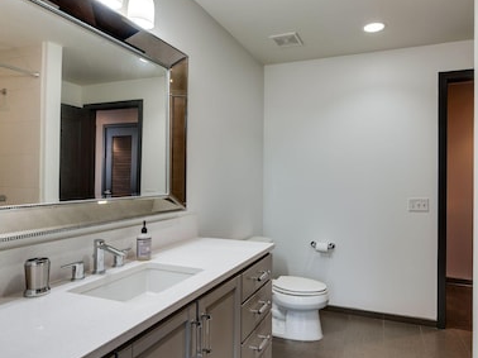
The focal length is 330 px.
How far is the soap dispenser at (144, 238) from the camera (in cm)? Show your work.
Edge pixels: (144, 220), (144, 260)
Real size ~ 19.6 cm
Size in pixels = 260 - 220 = 40 px
Distance = focal length * real size / size in pixels = 330 * 19.6 / 40 = 161.7 cm
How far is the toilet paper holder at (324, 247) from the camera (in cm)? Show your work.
Edge pixels: (309, 245), (335, 247)
Real size ~ 25.3 cm
Size in pixels = sqrt((335 - 309)**2 + (247 - 245)**2) = 26 px
Distance = focal length * real size / size in pixels = 330 * 25.3 / 26 = 321.1 cm
